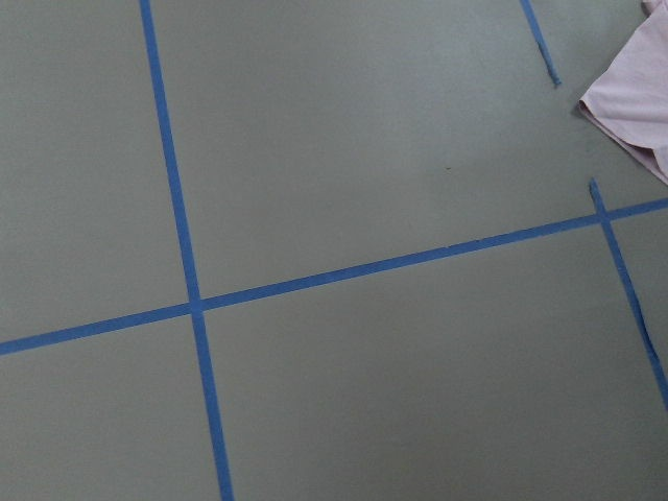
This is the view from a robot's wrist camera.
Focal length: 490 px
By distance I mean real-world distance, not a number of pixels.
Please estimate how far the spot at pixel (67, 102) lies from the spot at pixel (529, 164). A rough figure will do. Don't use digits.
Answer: Thirty-eight centimetres
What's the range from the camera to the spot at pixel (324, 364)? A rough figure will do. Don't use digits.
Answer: Thirty-seven centimetres
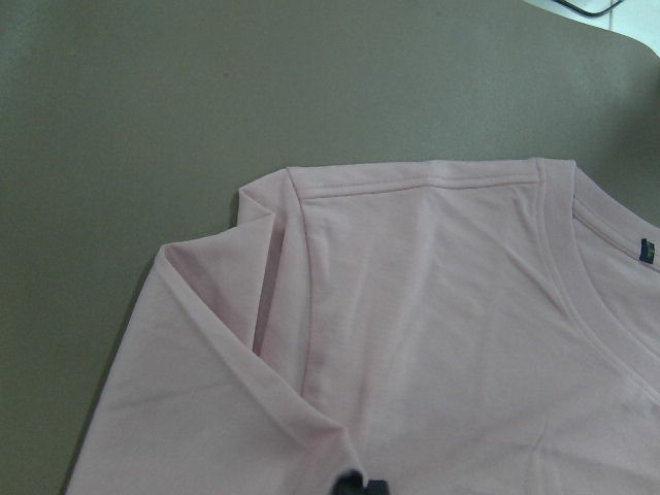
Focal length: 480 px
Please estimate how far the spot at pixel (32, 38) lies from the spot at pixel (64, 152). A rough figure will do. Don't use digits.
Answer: Six centimetres
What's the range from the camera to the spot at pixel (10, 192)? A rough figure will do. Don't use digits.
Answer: Nineteen centimetres
